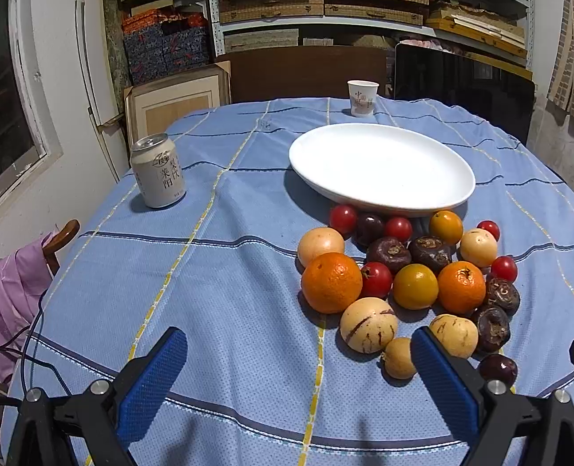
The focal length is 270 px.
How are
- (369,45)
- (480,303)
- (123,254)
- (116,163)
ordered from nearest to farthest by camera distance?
1. (480,303)
2. (123,254)
3. (369,45)
4. (116,163)

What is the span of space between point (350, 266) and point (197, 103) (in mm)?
1411

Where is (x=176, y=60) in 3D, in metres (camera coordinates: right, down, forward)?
(-0.646, -1.016, 1.264)

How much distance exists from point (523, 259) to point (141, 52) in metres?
1.89

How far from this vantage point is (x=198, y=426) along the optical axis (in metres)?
0.14

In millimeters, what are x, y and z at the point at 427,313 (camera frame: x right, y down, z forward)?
(115, 65, 197)

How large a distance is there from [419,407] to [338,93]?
1.45 m

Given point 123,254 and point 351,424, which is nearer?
point 351,424

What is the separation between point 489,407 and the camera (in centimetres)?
4.9

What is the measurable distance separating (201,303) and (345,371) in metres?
0.13

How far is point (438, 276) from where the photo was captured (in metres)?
0.20

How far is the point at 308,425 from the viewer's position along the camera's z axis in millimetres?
139

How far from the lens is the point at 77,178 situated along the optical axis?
106.0cm

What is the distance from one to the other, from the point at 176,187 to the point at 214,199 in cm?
5.6

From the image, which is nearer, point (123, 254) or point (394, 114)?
point (123, 254)

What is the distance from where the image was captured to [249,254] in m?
0.26

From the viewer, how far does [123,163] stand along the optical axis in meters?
1.42

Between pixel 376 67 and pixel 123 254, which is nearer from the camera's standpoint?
pixel 123 254

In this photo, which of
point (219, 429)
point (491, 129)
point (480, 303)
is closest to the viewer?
point (219, 429)

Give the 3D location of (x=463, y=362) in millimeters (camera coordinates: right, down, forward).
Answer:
(59, 43, 70)

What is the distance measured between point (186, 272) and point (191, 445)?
0.529 ft

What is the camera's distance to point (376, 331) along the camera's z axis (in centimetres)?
16.3

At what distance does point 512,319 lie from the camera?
0.17 metres
